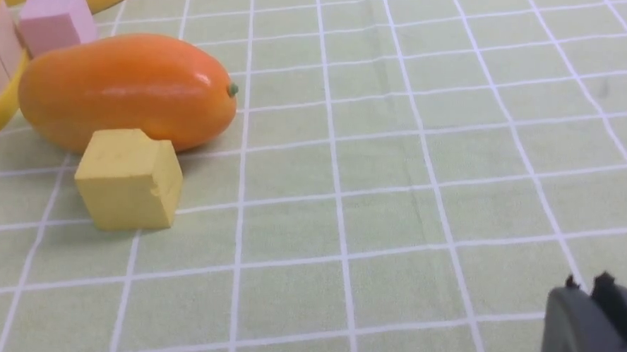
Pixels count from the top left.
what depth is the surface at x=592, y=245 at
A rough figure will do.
Approx. 11 inches
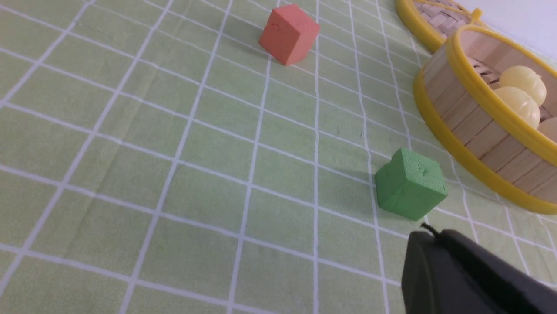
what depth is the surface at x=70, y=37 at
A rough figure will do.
Approx. 10 inches
